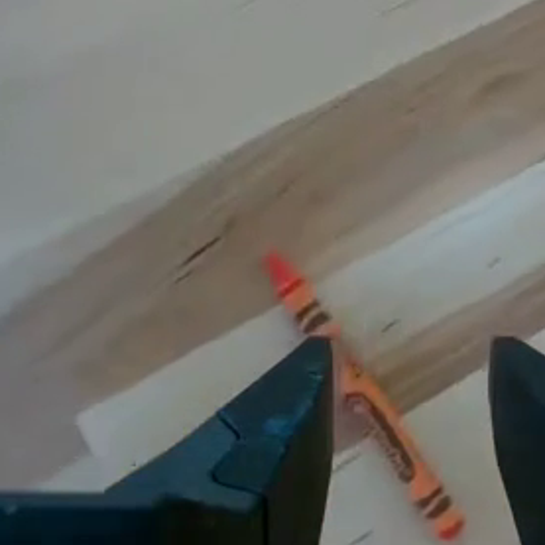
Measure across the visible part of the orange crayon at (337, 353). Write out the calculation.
True span ≈ 9.5 cm
Endpoints: (272, 255), (458, 536)
Apparent span = sqrt((458 - 272)^2 + (536 - 255)^2) = 337 px
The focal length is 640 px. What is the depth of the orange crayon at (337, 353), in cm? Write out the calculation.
Depth = focal length * true span / apparent span = 640 * 9.5 / 337 = 18.0 cm
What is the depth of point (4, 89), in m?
0.167
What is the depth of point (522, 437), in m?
0.087
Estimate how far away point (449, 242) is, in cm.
18.4
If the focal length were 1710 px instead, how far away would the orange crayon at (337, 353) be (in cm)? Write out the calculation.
Depth = focal length * true span / apparent span = 1710 * 9.5 / 337 = 48.2 cm
